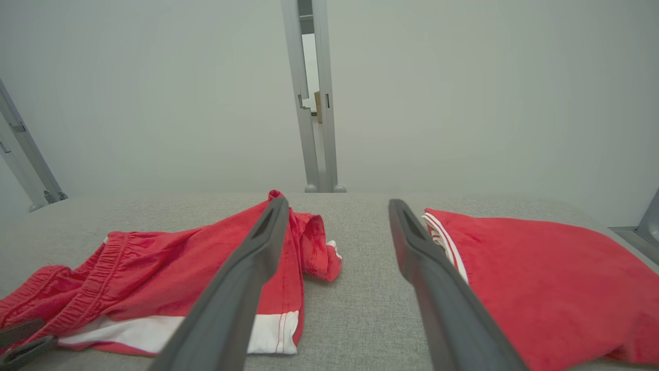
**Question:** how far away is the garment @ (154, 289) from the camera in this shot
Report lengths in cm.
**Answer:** Somewhere near 23.1 centimetres.

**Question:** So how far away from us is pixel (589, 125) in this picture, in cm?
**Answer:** 59.3 centimetres or so.

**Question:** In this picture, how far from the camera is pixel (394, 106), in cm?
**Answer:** About 63.6 centimetres.

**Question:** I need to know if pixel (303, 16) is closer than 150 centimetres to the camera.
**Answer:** Yes

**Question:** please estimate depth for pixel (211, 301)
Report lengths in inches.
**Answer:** Maybe 2.5 inches.

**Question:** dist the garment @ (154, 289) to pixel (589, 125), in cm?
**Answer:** I'd say 90.8 centimetres.

